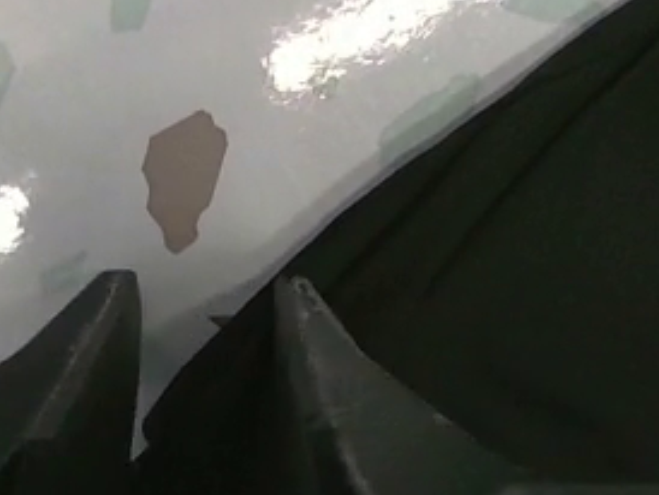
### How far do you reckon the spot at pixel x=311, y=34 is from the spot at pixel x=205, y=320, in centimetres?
5.0 centimetres.

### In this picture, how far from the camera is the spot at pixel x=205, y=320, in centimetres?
15.5 centimetres.

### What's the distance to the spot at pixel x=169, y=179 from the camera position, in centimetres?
15.1 centimetres.

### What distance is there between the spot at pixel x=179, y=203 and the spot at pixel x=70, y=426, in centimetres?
6.7 centimetres.

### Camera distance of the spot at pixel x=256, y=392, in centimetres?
15.4 centimetres.

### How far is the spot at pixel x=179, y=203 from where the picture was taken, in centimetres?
15.1 centimetres.

